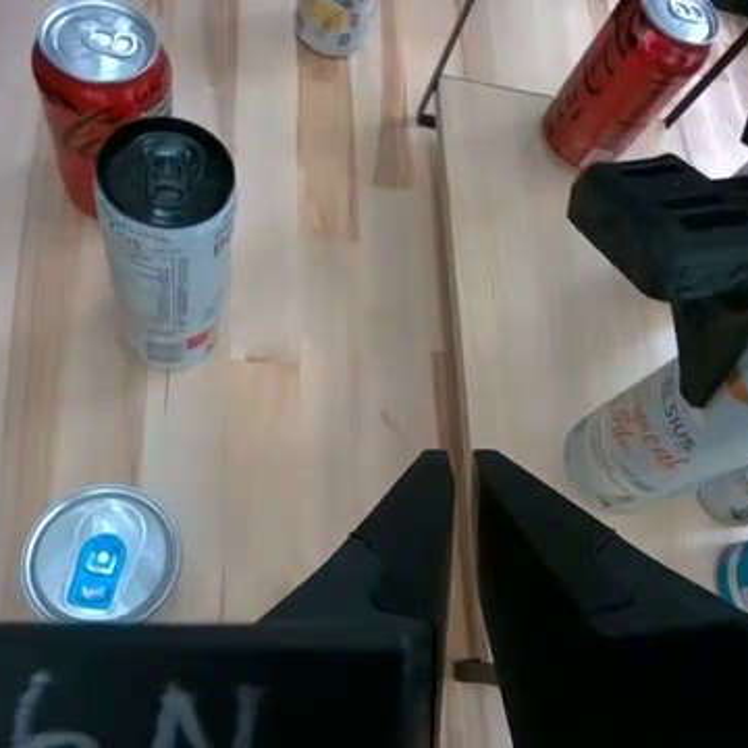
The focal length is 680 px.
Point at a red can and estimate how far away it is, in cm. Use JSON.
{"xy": [100, 67], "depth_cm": 32.0}
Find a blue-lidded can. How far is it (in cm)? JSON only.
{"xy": [100, 559], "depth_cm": 23.5}
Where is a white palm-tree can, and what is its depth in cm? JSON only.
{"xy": [167, 246], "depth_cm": 27.4}
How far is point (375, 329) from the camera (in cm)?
45.0
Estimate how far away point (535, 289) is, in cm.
44.5
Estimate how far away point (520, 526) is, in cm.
7.7
